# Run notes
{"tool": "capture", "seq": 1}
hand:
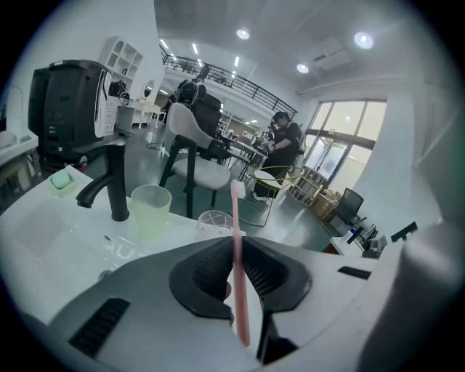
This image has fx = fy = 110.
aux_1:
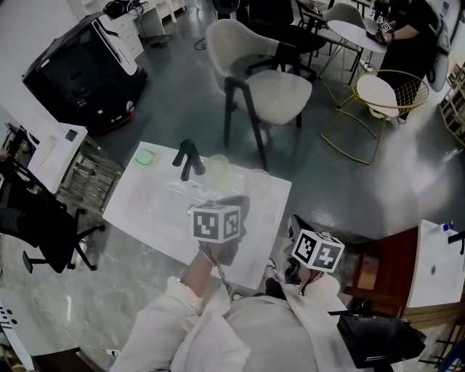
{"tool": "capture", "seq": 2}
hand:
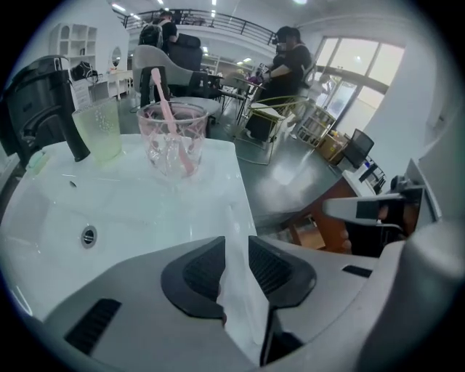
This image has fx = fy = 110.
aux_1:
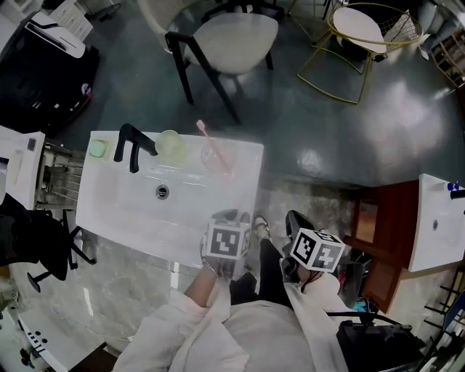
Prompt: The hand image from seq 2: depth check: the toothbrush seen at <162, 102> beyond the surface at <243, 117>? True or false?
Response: false

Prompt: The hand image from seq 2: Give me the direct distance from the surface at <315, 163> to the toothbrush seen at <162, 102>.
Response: I'd say 2.22 m.

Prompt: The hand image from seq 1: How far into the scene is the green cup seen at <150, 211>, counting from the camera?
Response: Maybe 0.16 m.

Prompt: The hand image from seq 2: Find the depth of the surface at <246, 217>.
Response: Around 0.15 m.

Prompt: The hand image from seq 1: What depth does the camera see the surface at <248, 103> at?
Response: The camera is 4.59 m from the surface at <248, 103>.

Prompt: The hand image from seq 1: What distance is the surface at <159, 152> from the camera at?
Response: It's about 1.63 m away.

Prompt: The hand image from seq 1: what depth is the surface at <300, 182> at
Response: Its depth is about 2.73 m.

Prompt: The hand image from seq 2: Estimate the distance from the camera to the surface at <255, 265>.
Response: It's roughly 0.09 m from the lens.

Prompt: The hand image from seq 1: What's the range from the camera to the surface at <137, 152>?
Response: Estimated at 1.32 m.

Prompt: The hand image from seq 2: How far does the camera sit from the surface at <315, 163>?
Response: 1.69 m, roughly.

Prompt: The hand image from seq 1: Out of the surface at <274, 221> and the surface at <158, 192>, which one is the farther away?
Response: The surface at <274, 221> is the farther one.

